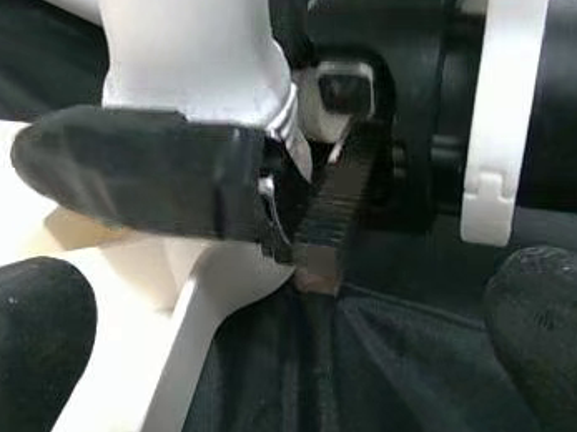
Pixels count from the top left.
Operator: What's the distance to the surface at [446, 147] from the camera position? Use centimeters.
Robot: 13cm.
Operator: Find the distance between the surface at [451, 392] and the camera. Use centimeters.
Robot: 16cm.
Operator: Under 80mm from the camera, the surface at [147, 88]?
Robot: No.
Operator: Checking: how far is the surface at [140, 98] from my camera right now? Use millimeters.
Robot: 151mm.
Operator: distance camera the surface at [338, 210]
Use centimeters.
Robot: 12cm.
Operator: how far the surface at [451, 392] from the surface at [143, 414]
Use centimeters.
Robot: 7cm.
